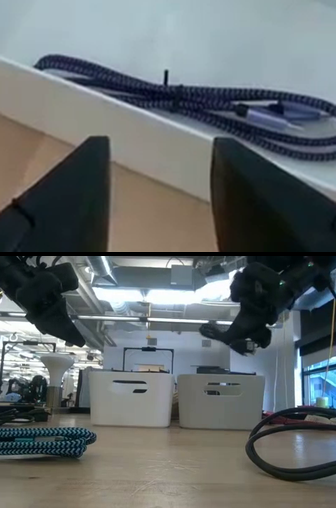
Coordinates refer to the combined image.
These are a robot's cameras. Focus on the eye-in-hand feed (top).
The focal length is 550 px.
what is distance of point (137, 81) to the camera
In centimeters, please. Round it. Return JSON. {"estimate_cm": 27}
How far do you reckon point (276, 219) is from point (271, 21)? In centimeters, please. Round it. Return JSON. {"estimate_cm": 23}
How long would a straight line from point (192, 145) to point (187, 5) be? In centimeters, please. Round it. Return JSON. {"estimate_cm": 12}
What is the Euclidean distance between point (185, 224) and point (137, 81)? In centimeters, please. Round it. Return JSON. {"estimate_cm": 7}
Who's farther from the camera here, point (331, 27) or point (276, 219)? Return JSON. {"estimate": "point (331, 27)"}
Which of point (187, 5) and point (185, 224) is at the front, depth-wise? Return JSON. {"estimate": "point (185, 224)"}
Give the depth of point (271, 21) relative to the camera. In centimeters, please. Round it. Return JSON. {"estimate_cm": 29}
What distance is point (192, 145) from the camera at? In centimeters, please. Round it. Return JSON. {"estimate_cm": 19}
